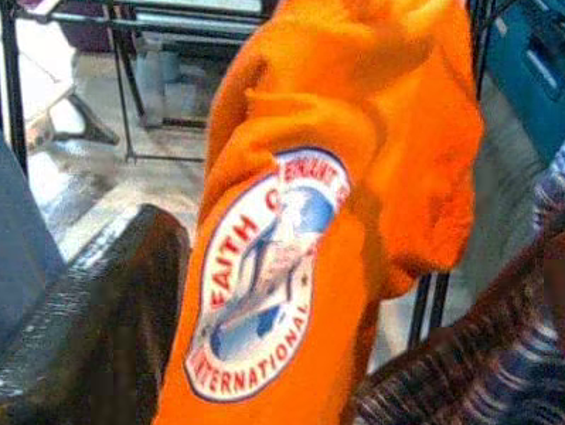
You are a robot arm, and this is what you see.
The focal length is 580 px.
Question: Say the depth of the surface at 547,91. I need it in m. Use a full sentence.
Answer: The surface at 547,91 appears at a camera distance of 0.699 m.

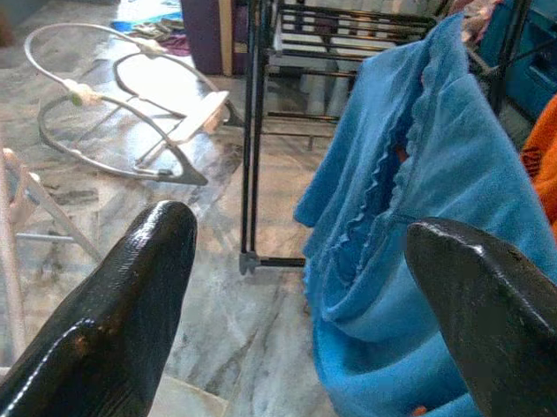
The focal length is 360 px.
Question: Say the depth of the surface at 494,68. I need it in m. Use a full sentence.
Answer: The surface at 494,68 appears at a camera distance of 0.792 m.

